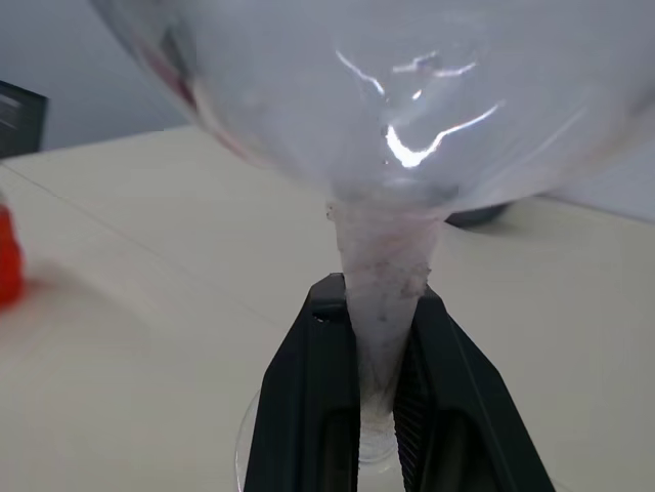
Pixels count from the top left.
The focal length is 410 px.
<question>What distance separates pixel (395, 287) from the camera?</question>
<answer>6.4 centimeters</answer>
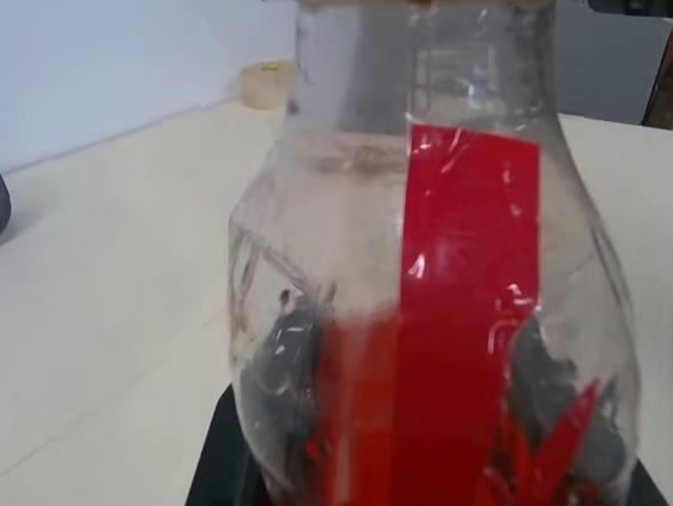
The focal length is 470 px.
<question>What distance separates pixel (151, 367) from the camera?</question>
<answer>28.4 centimeters</answer>
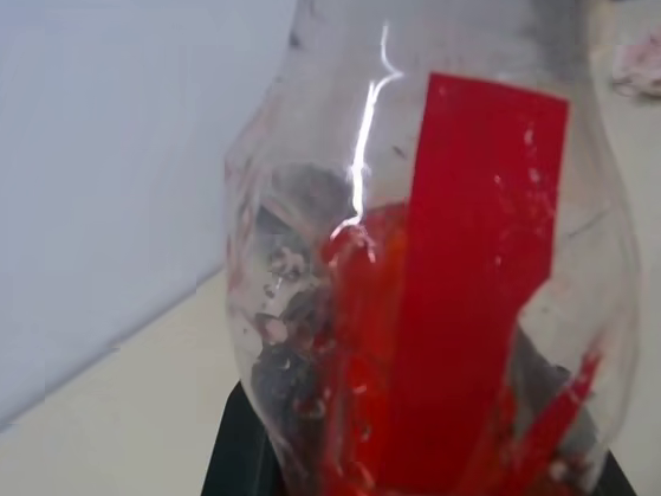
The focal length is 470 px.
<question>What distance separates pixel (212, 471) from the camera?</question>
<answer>6.3 centimeters</answer>
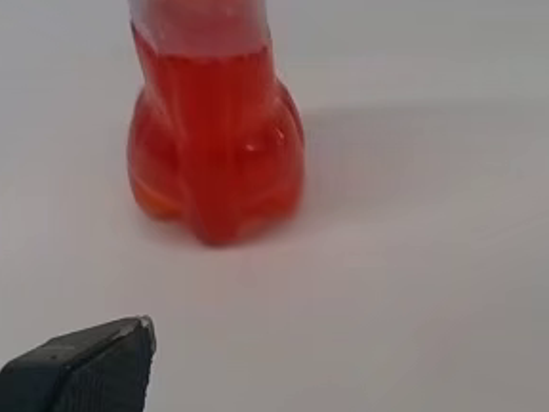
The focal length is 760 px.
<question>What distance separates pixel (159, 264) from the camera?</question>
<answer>25.5 centimeters</answer>
